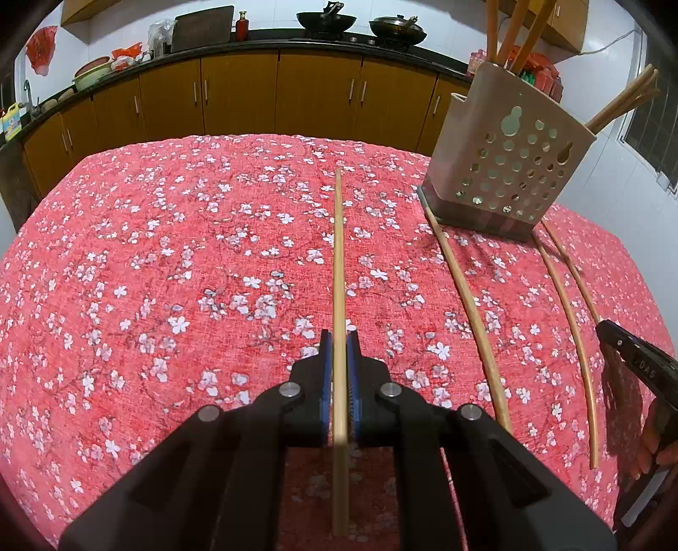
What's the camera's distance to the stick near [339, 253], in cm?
The camera is 16.1cm from the stick near [339, 253].
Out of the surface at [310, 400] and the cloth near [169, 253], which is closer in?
The surface at [310, 400] is closest.
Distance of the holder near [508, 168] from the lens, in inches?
The camera is 6.5in from the holder near [508, 168].
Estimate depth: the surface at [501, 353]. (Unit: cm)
13.9cm.
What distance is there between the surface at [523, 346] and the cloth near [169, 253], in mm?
It comes to 254mm.
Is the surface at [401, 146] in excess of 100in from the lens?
No.
